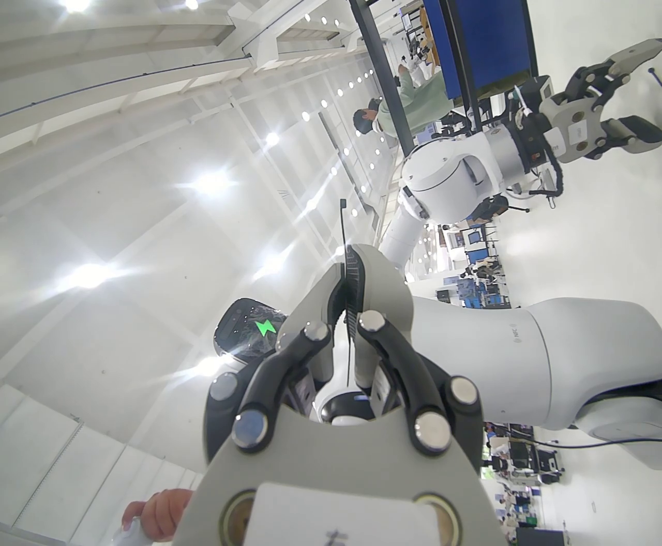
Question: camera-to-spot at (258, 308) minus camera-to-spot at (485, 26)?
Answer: approximately -1.6 feet

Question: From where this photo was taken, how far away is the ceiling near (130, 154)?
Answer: approximately 8.6 feet

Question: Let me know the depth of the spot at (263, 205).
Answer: approximately 13.1 feet

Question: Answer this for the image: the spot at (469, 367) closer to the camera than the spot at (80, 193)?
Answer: yes

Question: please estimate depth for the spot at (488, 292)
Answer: approximately 14.8 feet

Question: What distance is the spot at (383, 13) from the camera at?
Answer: approximately 15.3 feet

